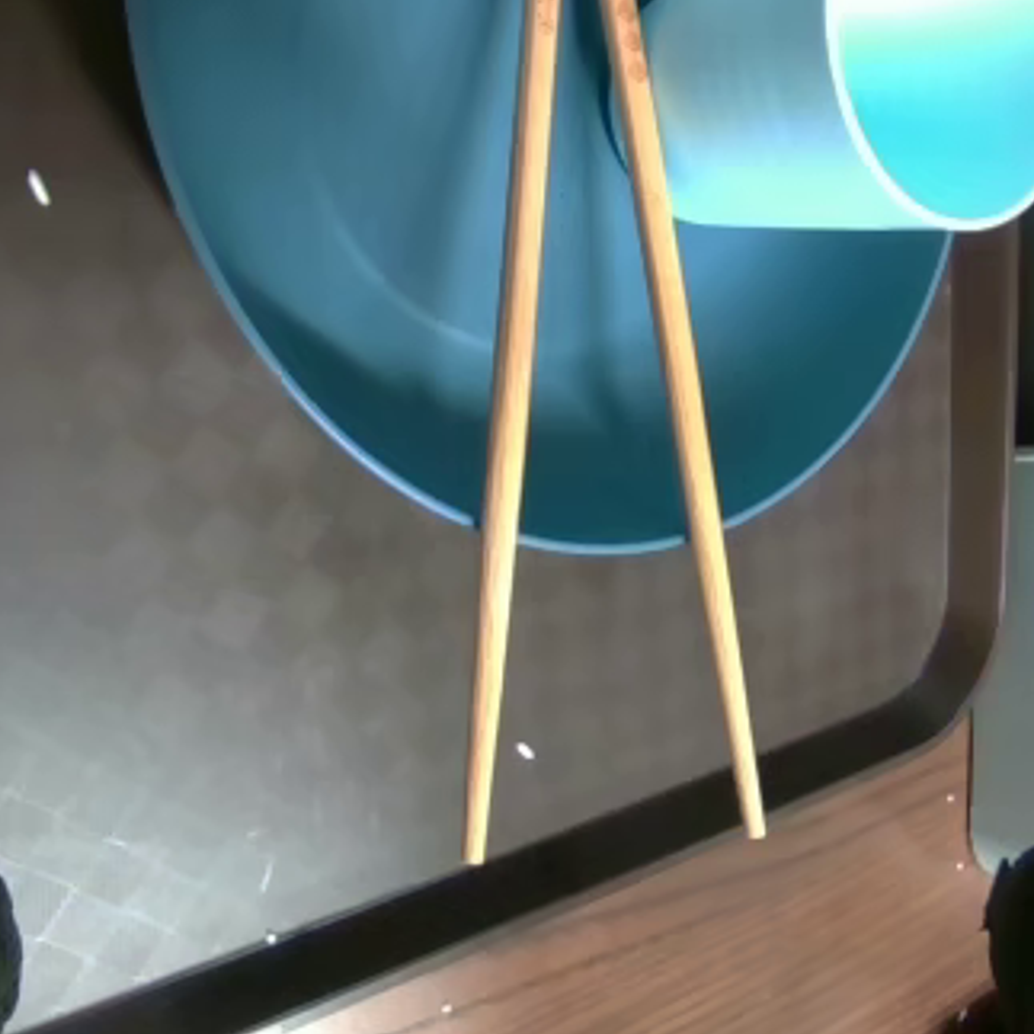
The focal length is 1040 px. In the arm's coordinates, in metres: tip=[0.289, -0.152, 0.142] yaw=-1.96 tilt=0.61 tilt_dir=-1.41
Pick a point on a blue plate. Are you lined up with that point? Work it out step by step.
Blue plate: pixel (328, 68)
Spot straight below the gripper: (131, 601)
Error right in the picture ≈ 0.044 m
Error up in the picture ≈ 0.113 m
Picture right, in the arm's axes = (cos(yaw), sin(yaw)) = (cos(-1.96), sin(-1.96)) = (-0.379, -0.925)
Picture up, in the arm's axes = (-sin(yaw), cos(yaw)) = (0.925, -0.379)
Move = error right × picture right + error up × picture up = 0.044 × (-0.379, -0.925) + 0.113 × (0.925, -0.379) = (0.088, -0.084) m
Target = tip + move = (0.289, -0.152) + (0.088, -0.084) = (0.377, -0.236) m
Distance to move = √(0.088² + (-0.084)²) = 0.122 m
Lined up (within 0.02 m)? 0.122 ≥ 0.02, so no
